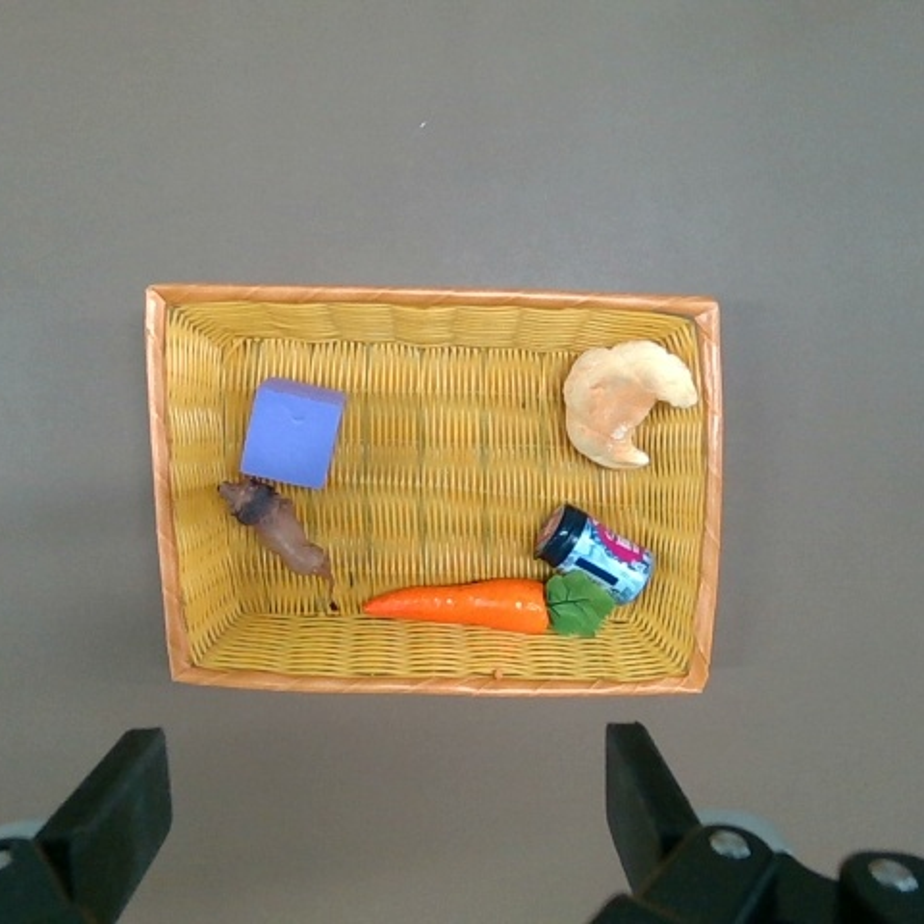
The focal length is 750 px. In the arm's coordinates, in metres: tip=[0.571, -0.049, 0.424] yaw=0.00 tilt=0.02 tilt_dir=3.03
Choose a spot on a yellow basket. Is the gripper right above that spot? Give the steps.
Yellow basket: at (455, 462)
Where the gripper would land: (429, 480)
Offset right in the picture ≈ 0.019 m
Offset up in the picture ≈ 0.013 m
Picture right, in the arm's axes = (cos(yaw), sin(yaw)) = (cos(0.00), sin(0.00)) = (1.000, 0.000)
Picture up, in the arm's axes = (-sin(yaw), cos(yaw)) = (0.000, 1.000)
Move = offset right × picture right + offset up × picture up = 0.019 × (1.000, 0.000) + 0.013 × (0.000, 1.000) = (0.019, 0.013) m
Target = tip + move = (0.571, -0.049) + (0.019, 0.013) = (0.590, -0.036) m
Distance to move = √(0.019² + 0.013²) = 0.023 m
Lined up (within 0.02 m)? 0.023 ≥ 0.02, so no
